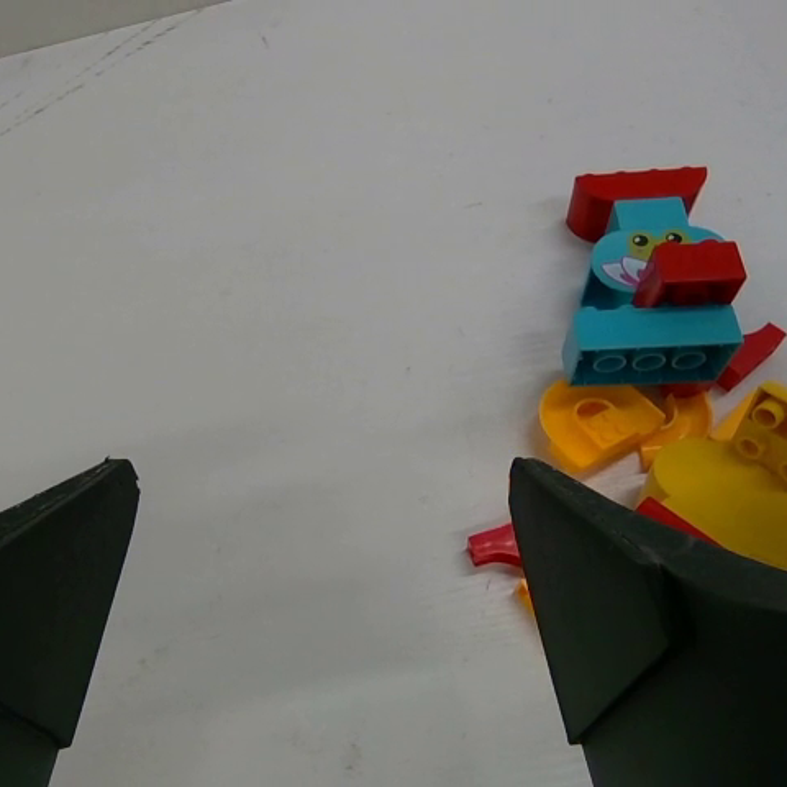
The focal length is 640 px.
Q: A hand reaching in from which edge of the photo is more likely to knock the teal face block at (627, 345), right or left?
[A] right [B] left
A: A
Q: Suppose the teal face block at (627, 345) is rotated so it points at the small translucent red lego at (761, 343). Does it then point right or left in the camera's view?
[A] right [B] left
A: A
Q: If every pixel's y were replaced by height minus y, which side would the small translucent red lego at (761, 343) land on, right or left?
[A] left [B] right
A: B
